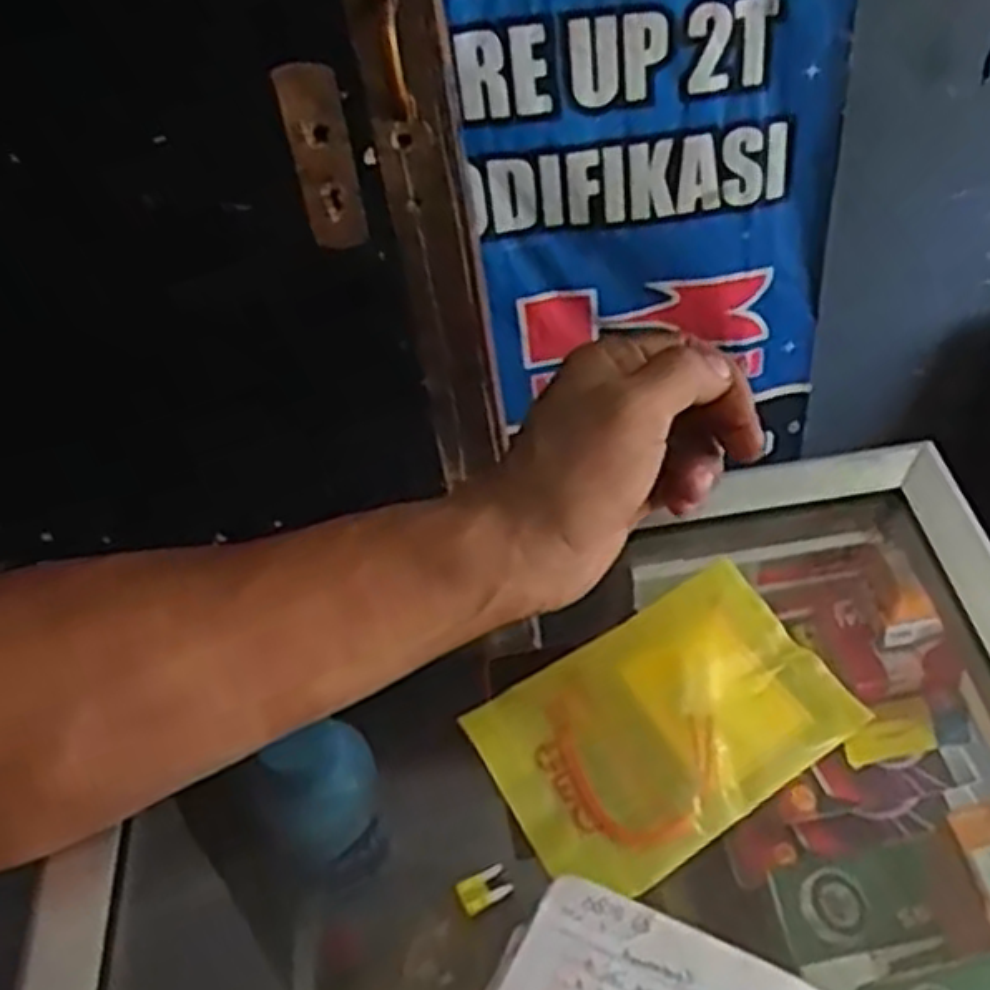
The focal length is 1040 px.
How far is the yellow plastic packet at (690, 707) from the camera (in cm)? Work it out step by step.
Edges: (519, 828), (811, 649)
Real span ≈ 13.2 cm
Span in the image = √((811 - 519)² + (828 - 649)²) = 342 px
Depth = focal length × real span / span in the image = 1040 × 13.2 / 342 = 40.1 cm
